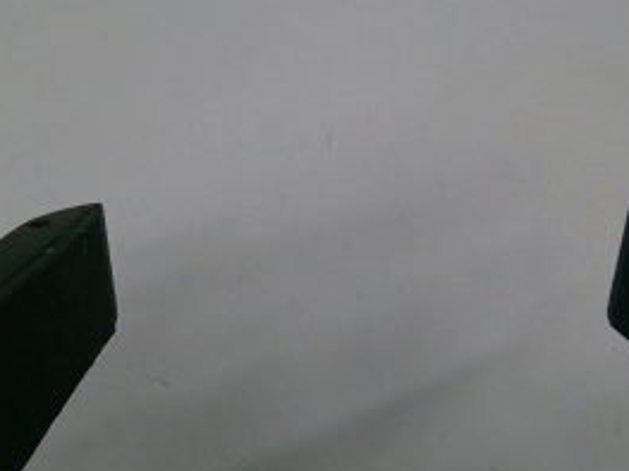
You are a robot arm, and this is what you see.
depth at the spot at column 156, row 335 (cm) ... 12.5
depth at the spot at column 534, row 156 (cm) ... 15.7
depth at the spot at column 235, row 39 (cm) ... 17.2
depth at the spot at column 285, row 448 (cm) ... 11.5
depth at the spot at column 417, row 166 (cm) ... 15.2
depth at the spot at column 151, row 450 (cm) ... 11.3
